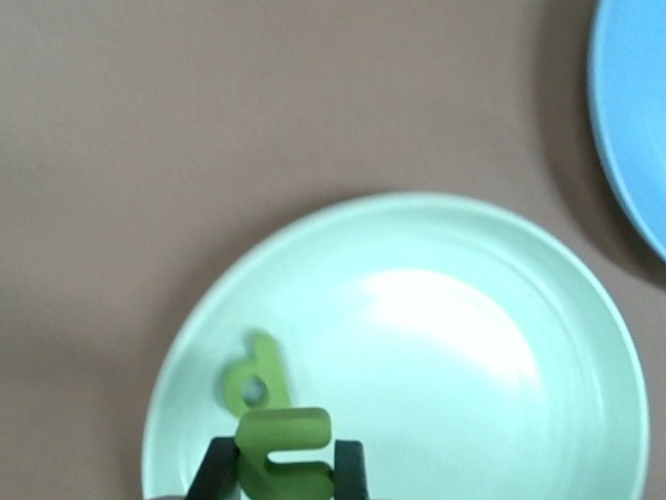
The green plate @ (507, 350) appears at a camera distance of 25 centimetres.
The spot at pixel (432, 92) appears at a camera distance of 25 centimetres.
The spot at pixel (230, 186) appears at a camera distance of 23 centimetres.
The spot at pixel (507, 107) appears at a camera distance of 25 centimetres.
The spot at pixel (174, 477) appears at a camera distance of 22 centimetres.
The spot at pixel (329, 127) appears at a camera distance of 24 centimetres.
